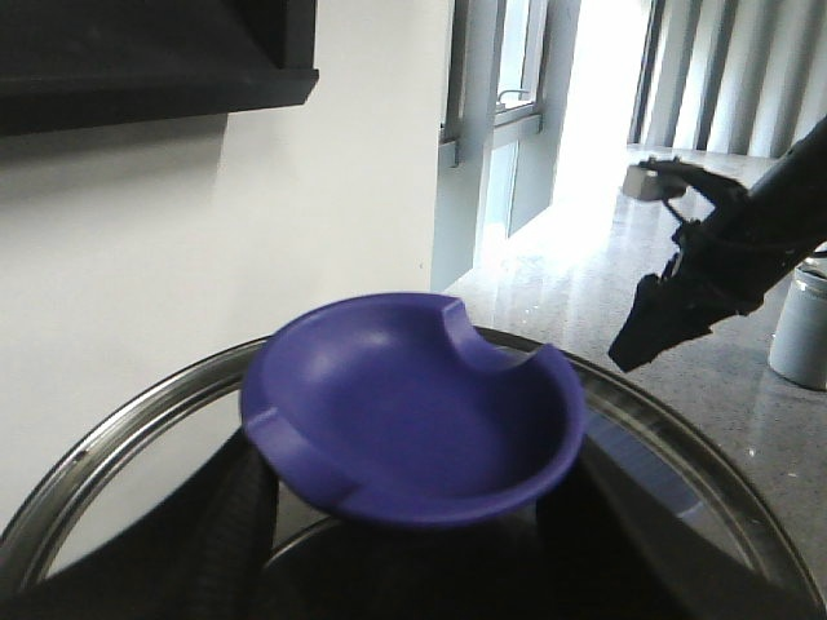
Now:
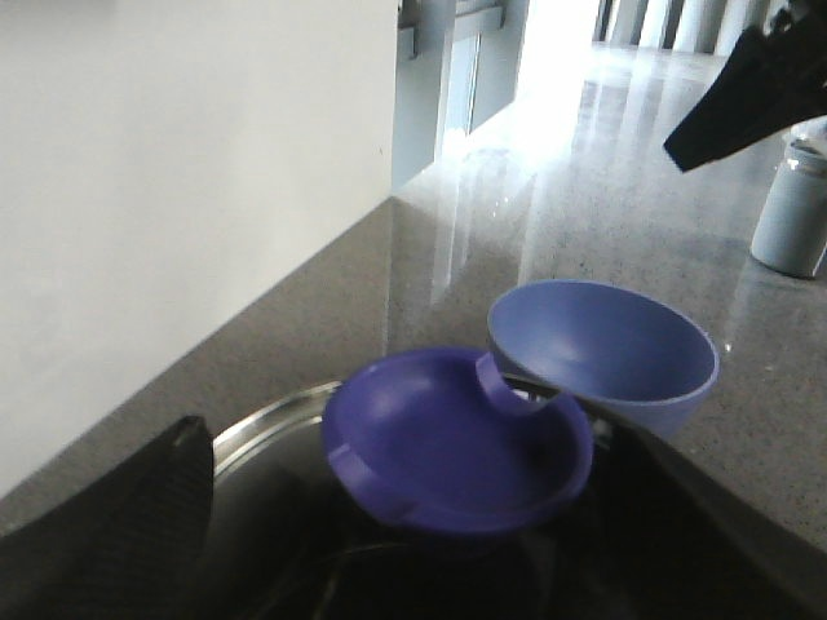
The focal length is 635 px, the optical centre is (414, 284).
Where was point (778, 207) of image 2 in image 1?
[791, 323]
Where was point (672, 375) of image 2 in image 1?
hidden
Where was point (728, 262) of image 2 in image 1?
[746, 374]
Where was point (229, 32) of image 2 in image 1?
[297, 189]
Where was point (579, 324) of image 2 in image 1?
hidden
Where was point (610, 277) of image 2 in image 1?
hidden
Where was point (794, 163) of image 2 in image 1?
[802, 284]
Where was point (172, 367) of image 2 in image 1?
hidden
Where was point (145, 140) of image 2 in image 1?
[227, 280]
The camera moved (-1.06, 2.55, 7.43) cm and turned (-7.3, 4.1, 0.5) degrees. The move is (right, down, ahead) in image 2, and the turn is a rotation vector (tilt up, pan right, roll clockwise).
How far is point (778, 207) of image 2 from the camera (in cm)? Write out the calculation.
Match in image 1: (791, 323)
Lens distortion: small
With the camera's turn undone = (791, 323) rotated by (7.3, -4.1, -0.5) degrees = (732, 239)
Disparity in x = 732 - 778 = -46 px
Pixels from centre = 732 - 414 = 318 px
Depth = (focal length · move right - pixels from centre · move ahead) / disparity = (635 · (-1.06) - 318 · 7.43) / (-46) = (-673.1 - 2362.74) / (-46) = -3035.84 / (-46) = 66.0 cm
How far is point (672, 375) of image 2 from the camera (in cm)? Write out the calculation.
Match in image 1: hidden, so can't triangulate
Depth by eye ≈ 45.8 cm
